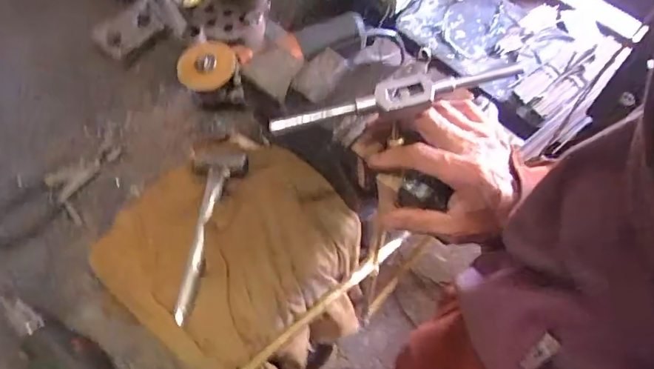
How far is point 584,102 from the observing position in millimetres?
1142

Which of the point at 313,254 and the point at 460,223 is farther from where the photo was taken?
the point at 313,254

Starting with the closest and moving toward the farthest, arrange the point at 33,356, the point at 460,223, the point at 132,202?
the point at 460,223, the point at 33,356, the point at 132,202

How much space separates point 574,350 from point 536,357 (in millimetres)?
23

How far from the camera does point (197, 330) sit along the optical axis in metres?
0.543

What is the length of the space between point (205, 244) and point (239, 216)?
5.5cm

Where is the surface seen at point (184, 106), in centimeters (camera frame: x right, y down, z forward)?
(-22.0, -12.0, 71.3)

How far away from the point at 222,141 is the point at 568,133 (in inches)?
34.25

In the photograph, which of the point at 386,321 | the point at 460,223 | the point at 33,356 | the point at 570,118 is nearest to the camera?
the point at 460,223

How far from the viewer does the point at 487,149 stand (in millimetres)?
377

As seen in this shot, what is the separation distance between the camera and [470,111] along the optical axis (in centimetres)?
41.4

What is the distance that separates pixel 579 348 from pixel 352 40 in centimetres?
58.3

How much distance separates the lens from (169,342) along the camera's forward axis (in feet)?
1.762

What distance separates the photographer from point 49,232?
63.2 cm

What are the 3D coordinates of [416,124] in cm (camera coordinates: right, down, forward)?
(7.5, -4.9, 38.4)

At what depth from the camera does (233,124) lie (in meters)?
0.688

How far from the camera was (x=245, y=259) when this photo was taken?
57.5 cm

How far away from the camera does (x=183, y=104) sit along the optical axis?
713 mm

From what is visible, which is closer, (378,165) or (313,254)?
(378,165)

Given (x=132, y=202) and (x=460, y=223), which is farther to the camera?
(x=132, y=202)

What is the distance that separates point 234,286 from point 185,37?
1.255 feet

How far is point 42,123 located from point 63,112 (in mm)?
37

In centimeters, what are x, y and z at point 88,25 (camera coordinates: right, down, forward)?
(-46.7, -31.1, 90.5)
